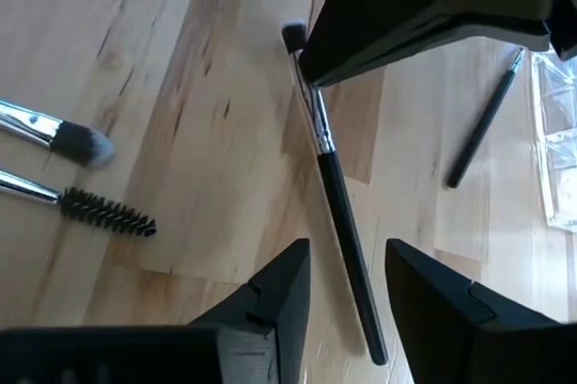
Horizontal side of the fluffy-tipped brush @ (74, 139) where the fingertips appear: right
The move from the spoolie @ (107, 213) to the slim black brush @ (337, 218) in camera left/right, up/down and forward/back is 6.4 centimeters to the right, 0.4 centimeters down and 3.7 centimeters forward.
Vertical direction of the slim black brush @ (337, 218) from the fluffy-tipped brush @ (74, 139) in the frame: down
